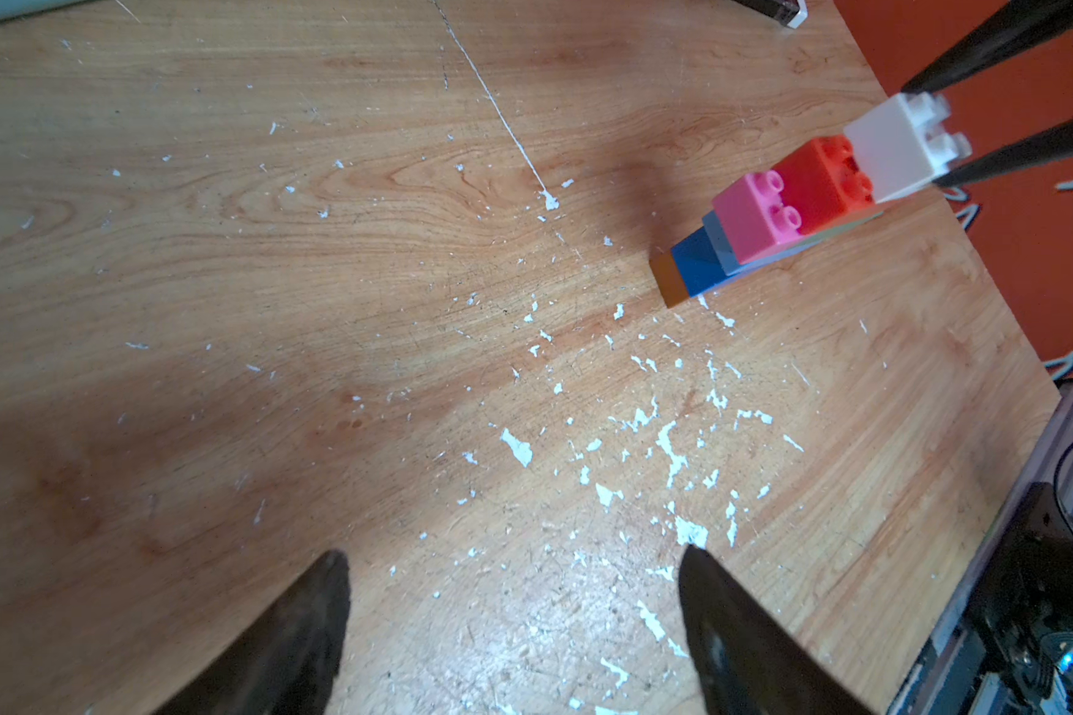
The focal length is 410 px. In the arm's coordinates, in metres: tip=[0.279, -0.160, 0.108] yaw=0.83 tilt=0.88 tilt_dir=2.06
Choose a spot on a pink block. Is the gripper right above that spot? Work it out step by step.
Pink block: pixel (773, 223)
Going straight down, the gripper lands at: (427, 534)
Gap right in the picture ≈ 0.123 m
Gap up in the picture ≈ 0.118 m
Picture right, in the arm's axes = (cos(yaw), sin(yaw)) = (cos(0.83), sin(0.83)) = (0.675, 0.738)
Picture up, in the arm's axes = (-sin(yaw), cos(yaw)) = (-0.738, 0.675)
Move = gap right * picture right + gap up * picture up = 0.123 * (0.675, 0.738) + 0.118 * (-0.738, 0.675) = (-0.004, 0.170) m
Goal = tip + move = (0.279, -0.160) + (-0.004, 0.170) = (0.275, 0.010) m
Length of the move = sqrt((-0.004)^2 + 0.170^2) = 0.170 m
Lined up (within 0.02 m)? 0.170 >= 0.02, so no
